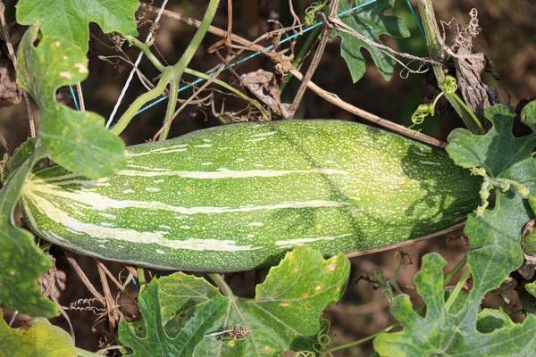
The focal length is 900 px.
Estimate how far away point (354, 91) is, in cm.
99.0
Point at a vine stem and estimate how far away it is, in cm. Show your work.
Pixel: (195, 73)
Edges: (125, 37), (268, 112)
Apparent size = sqrt((268 - 125)**2 + (112 - 37)**2) = 161 px
True size ~ 13.6 cm
Distance from the camera = focal length * true size / apparent size = 900 * 13.6 / 161 = 76.0 cm
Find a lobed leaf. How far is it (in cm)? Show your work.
Pixel: (498, 166)
Edges: (491, 107), (509, 269)
Apparent size = sqrt((509 - 491)**2 + (269 - 107)**2) = 163 px
True size ~ 12.5 cm
Distance from the camera = focal length * true size / apparent size = 900 * 12.5 / 163 = 69.0 cm
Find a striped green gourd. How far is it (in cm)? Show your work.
Pixel: (254, 198)
Edges: (25, 212), (475, 180)
Apparent size = sqrt((475 - 25)**2 + (212 - 180)**2) = 451 px
True size ~ 35.6 cm
Distance from the camera = focal length * true size / apparent size = 900 * 35.6 / 451 = 71.0 cm
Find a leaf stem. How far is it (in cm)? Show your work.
Pixel: (364, 339)
Edges: (328, 352), (401, 324)
Apparent size = sqrt((401 - 328)**2 + (352 - 324)**2) = 78 px
True size ~ 6.2 cm
Distance from the camera = focal length * true size / apparent size = 900 * 6.2 / 78 = 71.5 cm
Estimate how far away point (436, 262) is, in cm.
64.0
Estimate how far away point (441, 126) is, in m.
0.940
